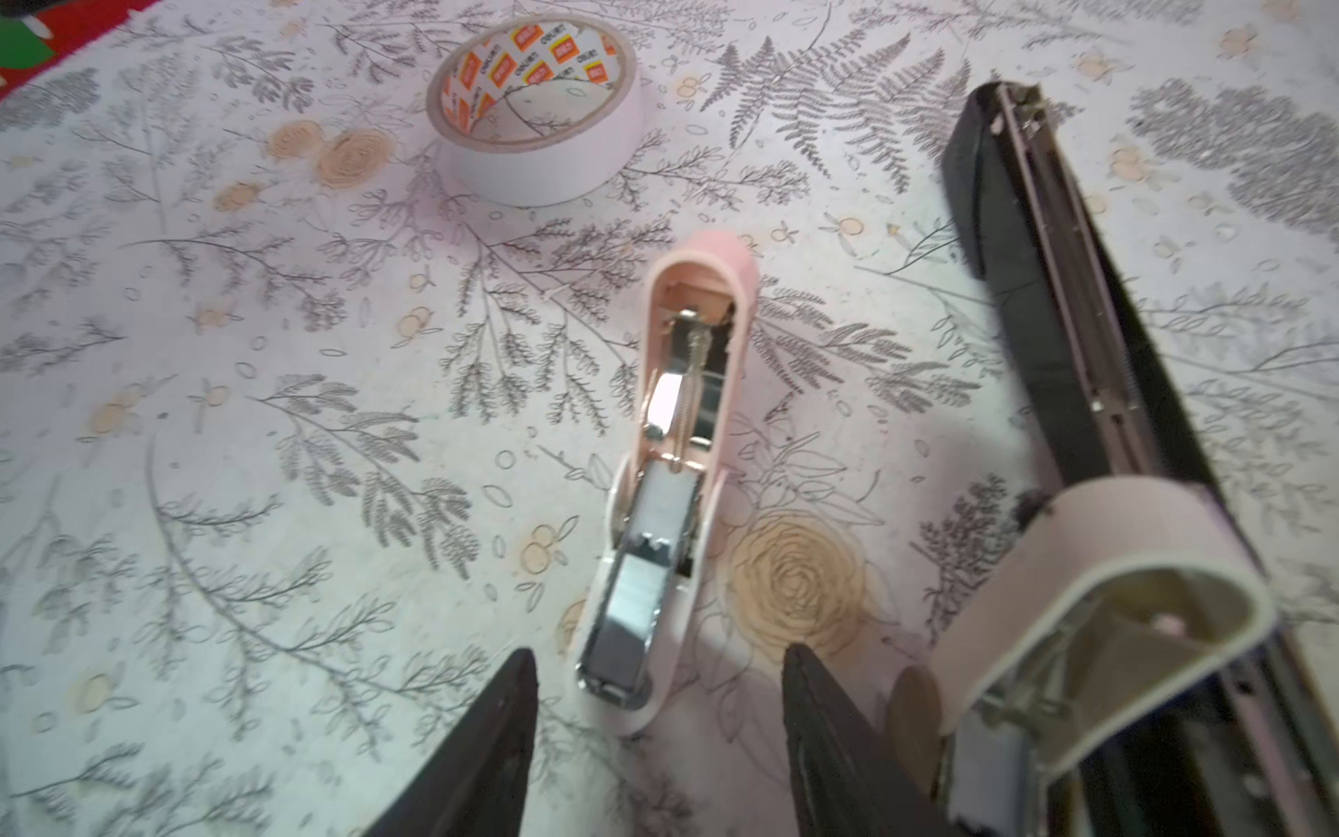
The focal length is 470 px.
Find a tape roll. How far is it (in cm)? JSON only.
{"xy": [537, 94], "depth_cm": 23.5}
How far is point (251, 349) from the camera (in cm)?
18.3
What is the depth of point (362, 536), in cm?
14.8
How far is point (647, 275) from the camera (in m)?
0.181
